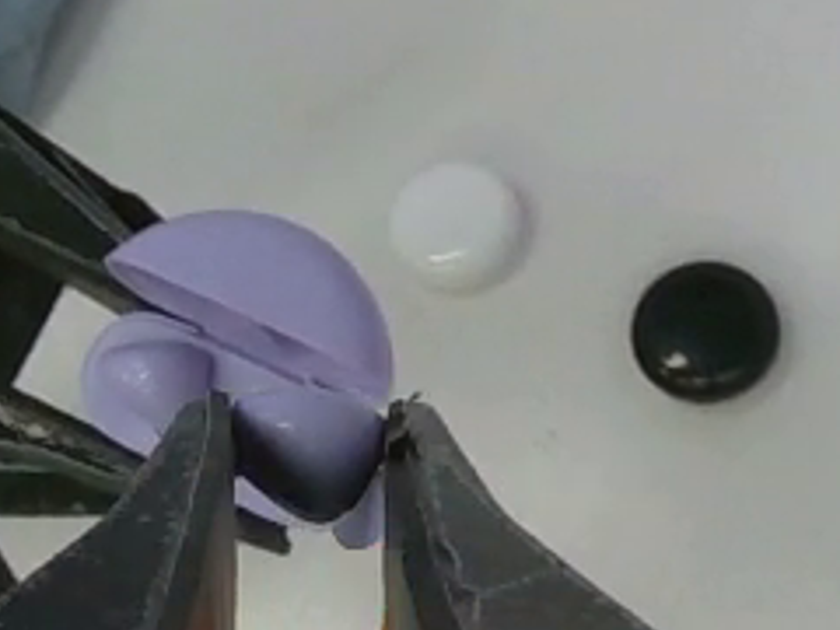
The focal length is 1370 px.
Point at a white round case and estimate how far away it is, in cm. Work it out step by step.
Position in the image: (456, 222)
Opposite edges: (390, 227), (530, 227)
Span in the image = 530 - 390 = 140 px
Real span ≈ 5.2 cm
Depth = focal length * real span / span in the image = 1370 * 5.2 / 140 = 50.9 cm
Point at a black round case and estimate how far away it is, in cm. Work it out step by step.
Position in the image: (708, 327)
Opposite edges: (631, 332), (778, 332)
Span in the image = 778 - 631 = 147 px
Real span ≈ 4.7 cm
Depth = focal length * real span / span in the image = 1370 * 4.7 / 147 = 43.8 cm
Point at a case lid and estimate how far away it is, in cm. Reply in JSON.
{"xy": [253, 295], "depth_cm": 19.1}
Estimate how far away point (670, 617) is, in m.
0.439
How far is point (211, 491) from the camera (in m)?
0.114
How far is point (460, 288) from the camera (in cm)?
50.4
